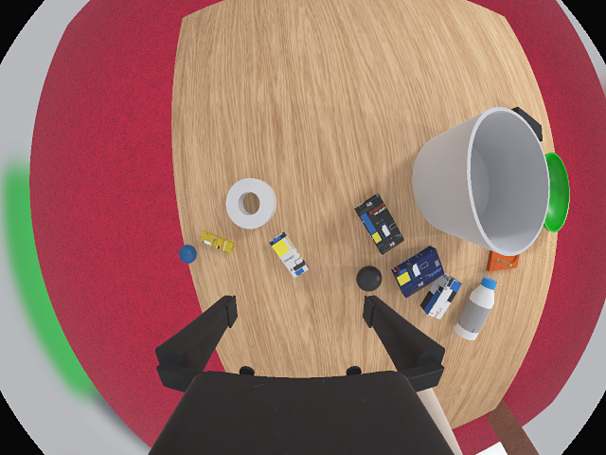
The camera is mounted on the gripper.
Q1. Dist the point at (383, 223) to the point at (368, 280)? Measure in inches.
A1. 3.1

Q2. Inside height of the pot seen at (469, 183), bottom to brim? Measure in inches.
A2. 4.9

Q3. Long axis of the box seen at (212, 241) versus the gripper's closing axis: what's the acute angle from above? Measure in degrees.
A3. 19

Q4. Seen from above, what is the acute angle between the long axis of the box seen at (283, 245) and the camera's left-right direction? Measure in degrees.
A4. 56

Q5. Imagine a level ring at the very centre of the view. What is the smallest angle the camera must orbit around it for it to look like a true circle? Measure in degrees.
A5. 10

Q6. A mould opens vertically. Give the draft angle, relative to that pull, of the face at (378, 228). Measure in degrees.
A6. 90

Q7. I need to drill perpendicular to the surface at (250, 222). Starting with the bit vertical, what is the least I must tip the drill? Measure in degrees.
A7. 0

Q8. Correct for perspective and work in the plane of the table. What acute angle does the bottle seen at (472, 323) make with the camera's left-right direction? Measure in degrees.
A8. 76

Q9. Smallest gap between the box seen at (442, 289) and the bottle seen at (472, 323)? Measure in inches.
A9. 2.0

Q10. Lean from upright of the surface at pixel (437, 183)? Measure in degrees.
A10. 1

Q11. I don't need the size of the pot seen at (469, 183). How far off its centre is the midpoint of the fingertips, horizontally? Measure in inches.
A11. 9.6

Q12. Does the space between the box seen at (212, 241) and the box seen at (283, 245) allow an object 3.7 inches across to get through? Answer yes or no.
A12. no

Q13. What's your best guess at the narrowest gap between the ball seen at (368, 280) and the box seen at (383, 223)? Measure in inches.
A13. 0.8

